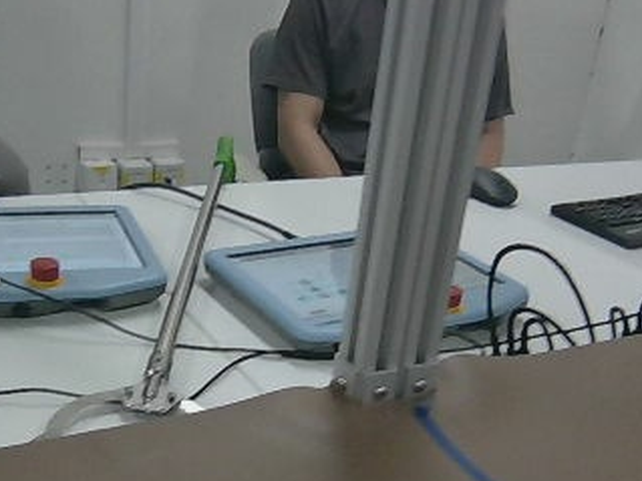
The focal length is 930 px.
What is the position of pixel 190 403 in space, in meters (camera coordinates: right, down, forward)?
(-0.109, 0.135, 0.764)

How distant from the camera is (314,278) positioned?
1.00m

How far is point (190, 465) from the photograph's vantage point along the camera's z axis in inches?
20.34

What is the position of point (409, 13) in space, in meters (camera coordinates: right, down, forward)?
(0.047, -0.121, 0.514)

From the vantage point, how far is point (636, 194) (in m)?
1.49

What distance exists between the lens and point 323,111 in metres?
1.83

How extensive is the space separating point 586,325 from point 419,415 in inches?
17.26

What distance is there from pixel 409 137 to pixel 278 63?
1.32 meters

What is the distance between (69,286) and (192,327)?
0.13 metres

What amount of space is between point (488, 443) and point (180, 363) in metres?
0.35

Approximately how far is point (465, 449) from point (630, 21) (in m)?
2.06

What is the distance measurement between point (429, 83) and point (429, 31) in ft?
0.10

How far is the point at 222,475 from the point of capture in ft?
1.68

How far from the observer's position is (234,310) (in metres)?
0.95

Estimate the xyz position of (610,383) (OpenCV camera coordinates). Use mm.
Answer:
(210, 104, 684)

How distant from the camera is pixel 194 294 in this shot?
975mm

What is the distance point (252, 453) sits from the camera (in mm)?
536

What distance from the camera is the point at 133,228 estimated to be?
1065 millimetres
